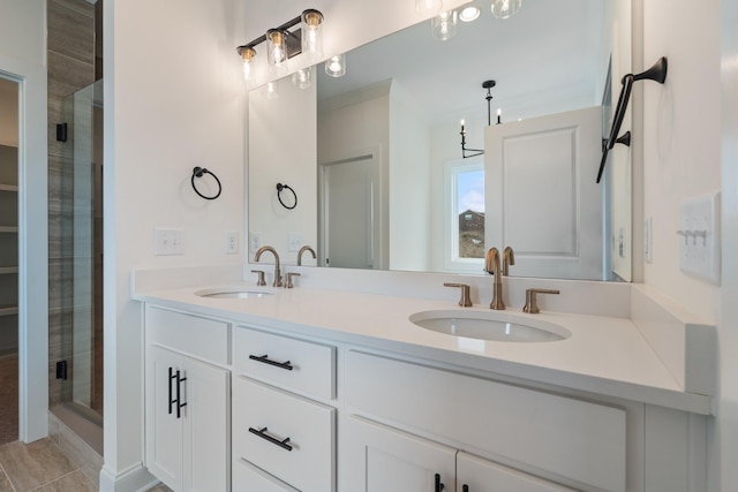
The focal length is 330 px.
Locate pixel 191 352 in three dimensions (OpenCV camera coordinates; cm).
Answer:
(-65, 39, 122)

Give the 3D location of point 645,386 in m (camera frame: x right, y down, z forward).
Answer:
(0.41, 0.21, 0.50)

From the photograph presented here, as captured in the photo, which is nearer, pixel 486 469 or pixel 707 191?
pixel 707 191

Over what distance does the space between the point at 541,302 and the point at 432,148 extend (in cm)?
68

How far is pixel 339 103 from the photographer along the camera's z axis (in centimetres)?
163

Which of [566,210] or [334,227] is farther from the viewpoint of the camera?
[334,227]

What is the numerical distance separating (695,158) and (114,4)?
201cm

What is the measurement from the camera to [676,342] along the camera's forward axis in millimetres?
507

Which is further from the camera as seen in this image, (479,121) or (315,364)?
(479,121)

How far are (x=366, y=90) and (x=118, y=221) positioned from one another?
1221mm

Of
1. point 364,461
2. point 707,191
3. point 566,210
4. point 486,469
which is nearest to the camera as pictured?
point 707,191

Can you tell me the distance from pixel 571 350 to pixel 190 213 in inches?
66.4

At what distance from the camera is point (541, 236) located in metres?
1.12

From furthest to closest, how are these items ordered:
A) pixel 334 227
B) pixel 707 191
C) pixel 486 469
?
pixel 334 227 → pixel 486 469 → pixel 707 191

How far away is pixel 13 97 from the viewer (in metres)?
2.91

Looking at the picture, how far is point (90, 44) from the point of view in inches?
79.3

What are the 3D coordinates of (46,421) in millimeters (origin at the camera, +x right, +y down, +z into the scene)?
(-1781, 969, 1837)

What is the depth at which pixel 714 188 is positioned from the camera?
46 cm

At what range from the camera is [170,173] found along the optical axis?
1.58 meters

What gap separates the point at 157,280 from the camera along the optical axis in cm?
150

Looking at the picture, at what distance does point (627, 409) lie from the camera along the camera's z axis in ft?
1.75

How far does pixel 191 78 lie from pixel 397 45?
1037 millimetres

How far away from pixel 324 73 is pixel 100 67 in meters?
1.50
